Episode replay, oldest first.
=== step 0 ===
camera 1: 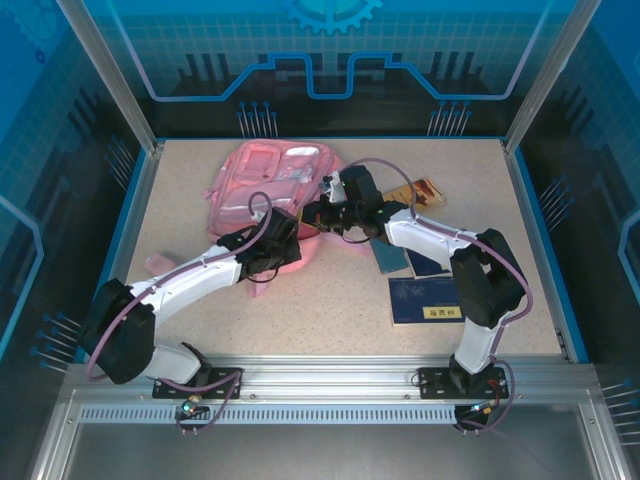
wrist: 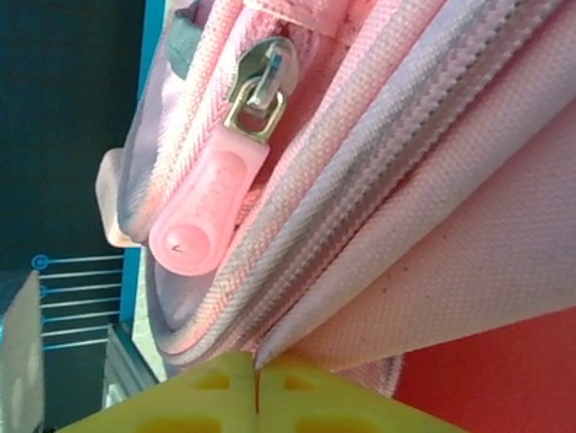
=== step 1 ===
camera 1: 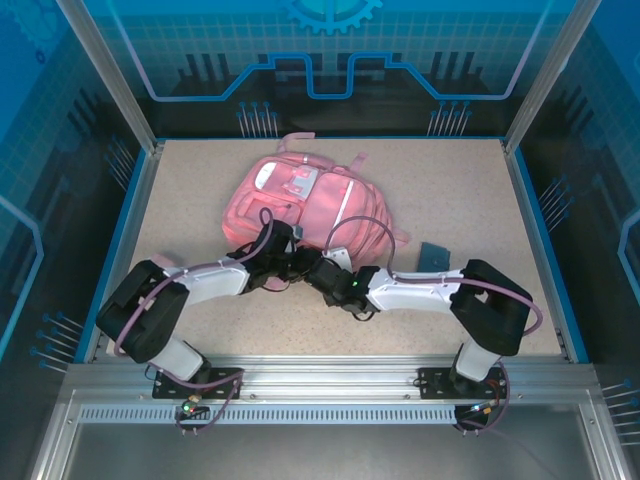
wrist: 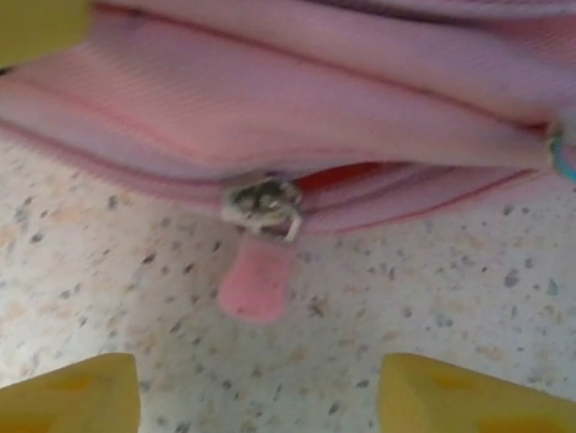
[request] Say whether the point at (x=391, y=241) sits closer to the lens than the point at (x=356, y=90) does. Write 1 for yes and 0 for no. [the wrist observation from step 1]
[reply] 0
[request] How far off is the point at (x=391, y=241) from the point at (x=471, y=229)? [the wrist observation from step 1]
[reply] 0.7in
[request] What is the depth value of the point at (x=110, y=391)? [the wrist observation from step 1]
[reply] 3.1in
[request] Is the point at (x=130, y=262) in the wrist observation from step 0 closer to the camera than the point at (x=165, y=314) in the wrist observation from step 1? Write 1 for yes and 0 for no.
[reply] 0
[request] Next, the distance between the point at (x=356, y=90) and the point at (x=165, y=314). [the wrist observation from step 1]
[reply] 2.9in
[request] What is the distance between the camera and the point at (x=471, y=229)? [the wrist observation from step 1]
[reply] 5.3in
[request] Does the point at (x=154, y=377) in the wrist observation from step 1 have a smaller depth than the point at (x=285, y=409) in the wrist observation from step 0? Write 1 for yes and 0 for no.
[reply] 0
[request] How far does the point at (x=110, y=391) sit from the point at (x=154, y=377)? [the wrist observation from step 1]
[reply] 2.0in
